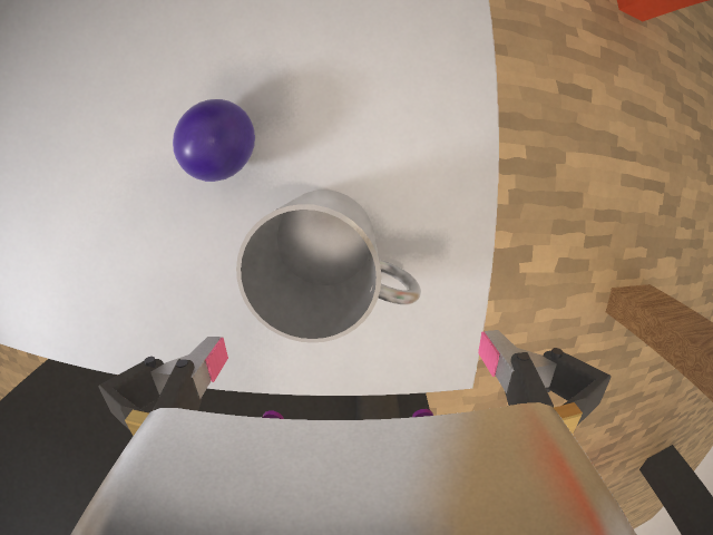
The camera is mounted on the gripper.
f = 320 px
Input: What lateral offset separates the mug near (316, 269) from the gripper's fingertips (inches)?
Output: Best guess: 1.3 inches to the left.
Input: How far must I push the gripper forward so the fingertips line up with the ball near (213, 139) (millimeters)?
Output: Around 102 millimeters forward.
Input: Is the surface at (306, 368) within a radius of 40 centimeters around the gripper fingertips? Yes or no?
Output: Yes
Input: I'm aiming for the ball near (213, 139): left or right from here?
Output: left
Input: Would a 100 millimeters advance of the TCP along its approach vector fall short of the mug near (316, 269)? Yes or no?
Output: Yes
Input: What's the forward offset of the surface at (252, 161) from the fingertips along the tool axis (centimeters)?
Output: 16.6 centimeters in the pointing direction.
